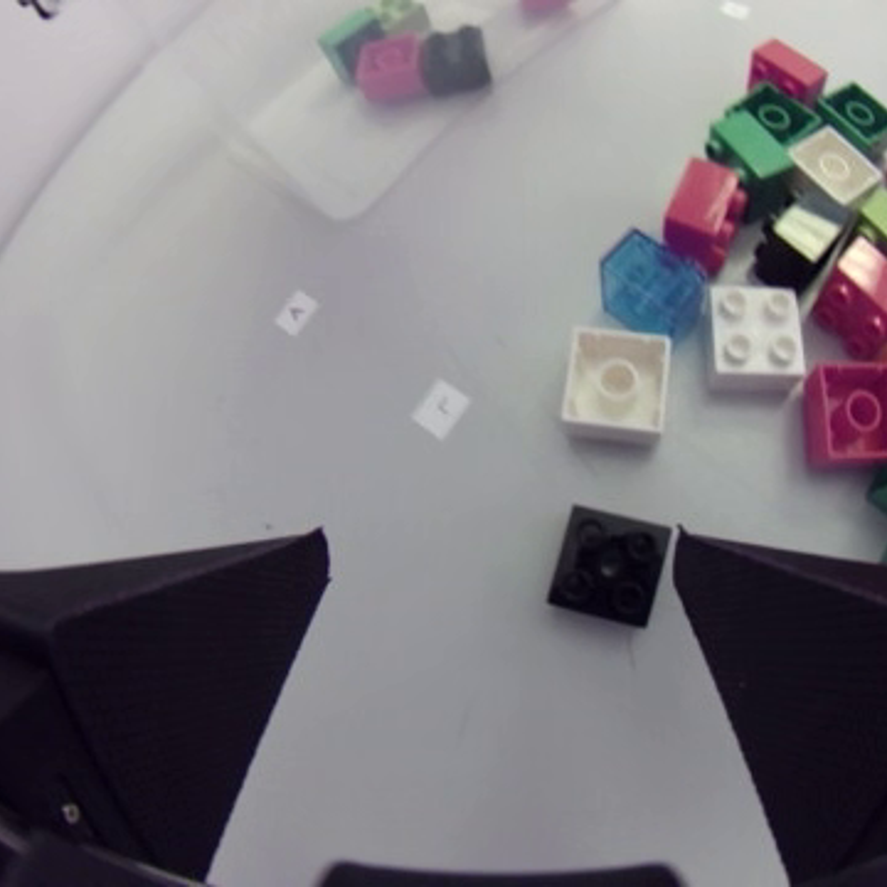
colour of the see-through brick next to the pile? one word Blue
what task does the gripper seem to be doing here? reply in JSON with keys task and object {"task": "picking up a brick", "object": "black brick"}
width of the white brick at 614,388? 1.3 inches
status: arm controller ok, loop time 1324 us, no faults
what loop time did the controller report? 1324 us
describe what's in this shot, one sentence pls A dark two-jaw gripper is open around a black toy brick on a pale surface, with a pile of coloured bricks to the right and a few more in a clear plastic container at the top.
